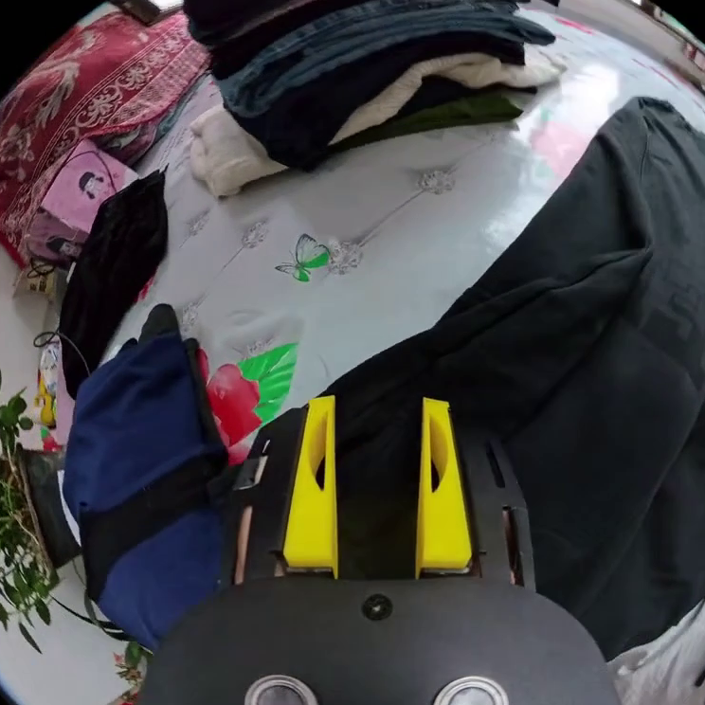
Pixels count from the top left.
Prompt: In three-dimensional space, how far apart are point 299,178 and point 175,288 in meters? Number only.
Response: 0.201

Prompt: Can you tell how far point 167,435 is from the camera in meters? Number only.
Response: 0.200

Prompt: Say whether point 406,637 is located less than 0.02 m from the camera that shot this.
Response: no

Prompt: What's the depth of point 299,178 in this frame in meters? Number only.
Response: 0.278

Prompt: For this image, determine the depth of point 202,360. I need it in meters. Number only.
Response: 0.267

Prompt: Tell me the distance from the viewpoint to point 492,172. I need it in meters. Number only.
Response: 0.217

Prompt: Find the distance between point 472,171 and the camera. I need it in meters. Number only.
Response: 0.223

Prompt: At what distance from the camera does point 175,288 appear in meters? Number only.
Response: 0.308

